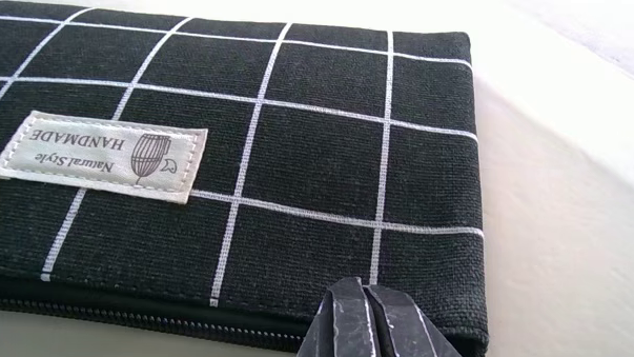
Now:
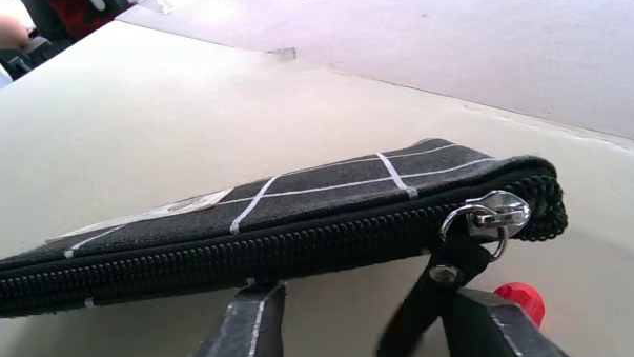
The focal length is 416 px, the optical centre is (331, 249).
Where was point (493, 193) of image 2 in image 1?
moved
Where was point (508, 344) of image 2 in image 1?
on the gripper
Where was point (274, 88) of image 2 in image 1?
out of view
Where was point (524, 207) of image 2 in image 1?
moved
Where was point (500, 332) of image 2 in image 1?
on the gripper
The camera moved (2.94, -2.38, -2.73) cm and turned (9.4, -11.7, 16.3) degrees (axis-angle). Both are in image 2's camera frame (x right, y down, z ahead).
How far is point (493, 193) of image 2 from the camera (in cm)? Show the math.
In image 1: it moved, so can't triangulate
Estimated depth: about 8.1 cm
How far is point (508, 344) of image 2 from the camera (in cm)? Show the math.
In image 1: it moves with the camera, so can't triangulate
Estimated depth: about 6.8 cm
